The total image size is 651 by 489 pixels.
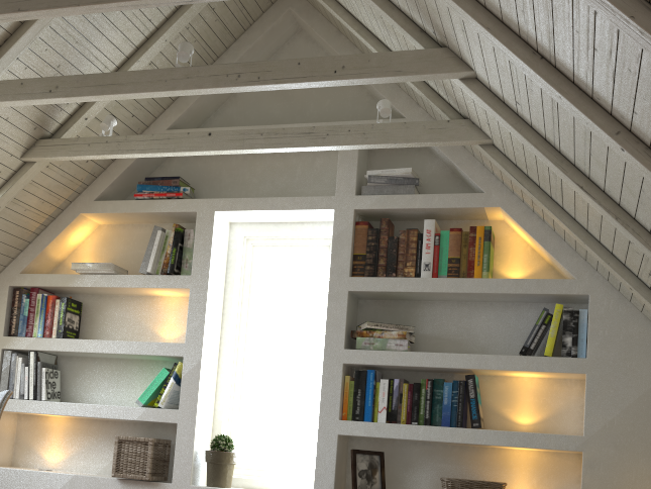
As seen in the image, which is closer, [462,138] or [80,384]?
[462,138]

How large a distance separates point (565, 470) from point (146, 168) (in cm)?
254

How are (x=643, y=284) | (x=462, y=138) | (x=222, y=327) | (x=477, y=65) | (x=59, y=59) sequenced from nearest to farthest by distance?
(x=477, y=65), (x=643, y=284), (x=462, y=138), (x=59, y=59), (x=222, y=327)

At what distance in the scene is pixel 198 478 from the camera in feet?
13.5

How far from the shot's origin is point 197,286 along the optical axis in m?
4.27

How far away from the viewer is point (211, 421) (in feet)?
14.0

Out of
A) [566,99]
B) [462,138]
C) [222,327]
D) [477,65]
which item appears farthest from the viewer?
[222,327]

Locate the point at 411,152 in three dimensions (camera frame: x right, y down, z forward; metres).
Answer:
(0.41, -0.43, 4.36)

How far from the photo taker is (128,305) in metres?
4.57

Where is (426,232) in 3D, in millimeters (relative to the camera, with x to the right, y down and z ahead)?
(452, -47, 4065)

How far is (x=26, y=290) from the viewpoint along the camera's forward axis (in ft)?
15.1

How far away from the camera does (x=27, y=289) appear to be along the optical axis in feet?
15.2

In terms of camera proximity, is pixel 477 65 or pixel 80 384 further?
pixel 80 384

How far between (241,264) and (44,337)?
107 cm

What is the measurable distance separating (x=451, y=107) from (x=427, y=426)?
1.33 meters

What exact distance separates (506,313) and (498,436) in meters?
0.60

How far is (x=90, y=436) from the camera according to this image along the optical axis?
4448 millimetres

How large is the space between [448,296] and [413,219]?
443 millimetres

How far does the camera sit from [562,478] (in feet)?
12.5

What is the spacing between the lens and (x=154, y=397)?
14.1 ft

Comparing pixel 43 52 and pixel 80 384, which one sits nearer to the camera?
pixel 43 52

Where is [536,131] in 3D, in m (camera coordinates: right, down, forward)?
(0.66, -0.34, 2.89)

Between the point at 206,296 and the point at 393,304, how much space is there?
0.89 meters
